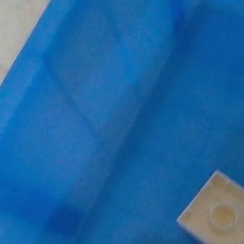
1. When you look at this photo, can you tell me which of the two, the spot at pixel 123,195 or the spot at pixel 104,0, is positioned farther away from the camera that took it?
The spot at pixel 123,195
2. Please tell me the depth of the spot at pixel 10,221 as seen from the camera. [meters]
~0.151 meters
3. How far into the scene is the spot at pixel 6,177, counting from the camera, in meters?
~0.138 meters
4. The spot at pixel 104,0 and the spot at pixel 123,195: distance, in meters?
~0.110 meters
